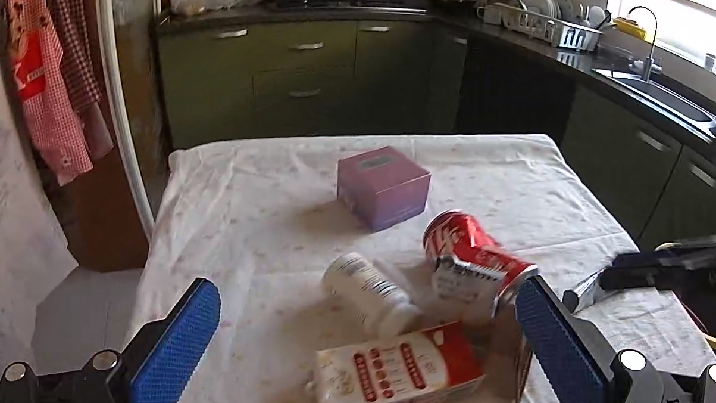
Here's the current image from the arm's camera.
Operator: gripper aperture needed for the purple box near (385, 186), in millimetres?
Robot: ~109 millimetres.
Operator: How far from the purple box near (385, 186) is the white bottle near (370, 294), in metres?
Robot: ~0.14 metres.
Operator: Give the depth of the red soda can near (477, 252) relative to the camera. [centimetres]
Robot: ~29 centimetres.
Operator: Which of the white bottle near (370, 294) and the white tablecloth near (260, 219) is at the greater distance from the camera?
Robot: The white tablecloth.
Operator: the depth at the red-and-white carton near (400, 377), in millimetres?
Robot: ~224 millimetres.
